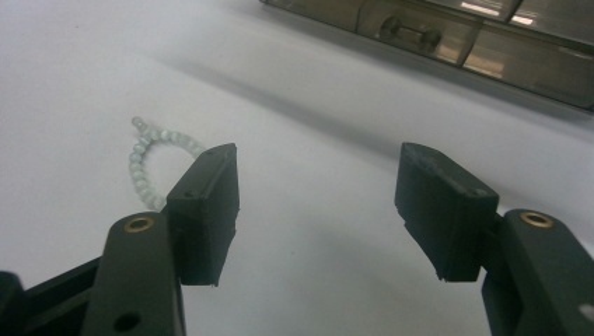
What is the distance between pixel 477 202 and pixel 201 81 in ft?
0.562

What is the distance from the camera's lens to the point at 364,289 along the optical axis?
13.1 centimetres

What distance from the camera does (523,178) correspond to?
0.518 feet

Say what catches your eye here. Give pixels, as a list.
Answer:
- bracelet (150, 156)

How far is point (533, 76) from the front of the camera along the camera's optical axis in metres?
0.177

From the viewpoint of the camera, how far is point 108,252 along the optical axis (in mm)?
60

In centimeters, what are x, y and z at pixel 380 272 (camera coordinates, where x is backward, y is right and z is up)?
(-13.5, 3.7, -4.6)

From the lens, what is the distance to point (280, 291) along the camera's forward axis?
0.430 ft

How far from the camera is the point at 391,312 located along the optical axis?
0.415 feet

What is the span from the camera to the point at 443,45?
18.3 cm

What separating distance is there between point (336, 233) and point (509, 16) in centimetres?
14.5

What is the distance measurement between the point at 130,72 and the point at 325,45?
13.1 centimetres

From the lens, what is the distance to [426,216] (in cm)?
8.6

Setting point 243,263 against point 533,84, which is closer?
point 243,263

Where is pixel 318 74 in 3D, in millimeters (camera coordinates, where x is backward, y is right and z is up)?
(-195, 14, 60)

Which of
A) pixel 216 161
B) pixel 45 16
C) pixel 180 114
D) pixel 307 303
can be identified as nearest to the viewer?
pixel 216 161

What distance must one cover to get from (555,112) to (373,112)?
0.109m

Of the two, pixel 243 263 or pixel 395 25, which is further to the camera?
pixel 395 25
